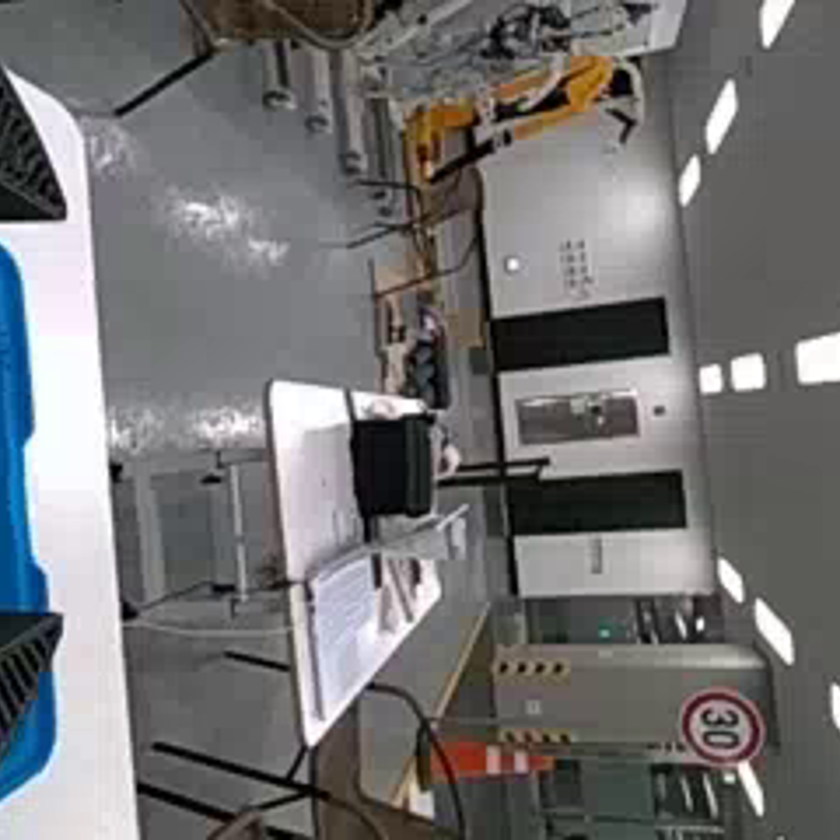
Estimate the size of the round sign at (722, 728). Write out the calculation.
Real span ≈ 43.3 cm
Endpoints: (684, 728), (764, 728)
Span in the image = 764 − 684 = 80 px
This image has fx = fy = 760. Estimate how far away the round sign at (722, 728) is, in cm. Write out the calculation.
Distance from the camera = focal length × real span / span in the image = 760 × 43.3 / 80 = 411.4 cm
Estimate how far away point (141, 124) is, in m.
2.31
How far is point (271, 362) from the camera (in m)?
3.12
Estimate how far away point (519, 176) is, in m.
9.59
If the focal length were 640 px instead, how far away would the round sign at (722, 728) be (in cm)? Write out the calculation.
Distance from the camera = focal length × real span / span in the image = 640 × 43.3 / 80 = 346.4 cm
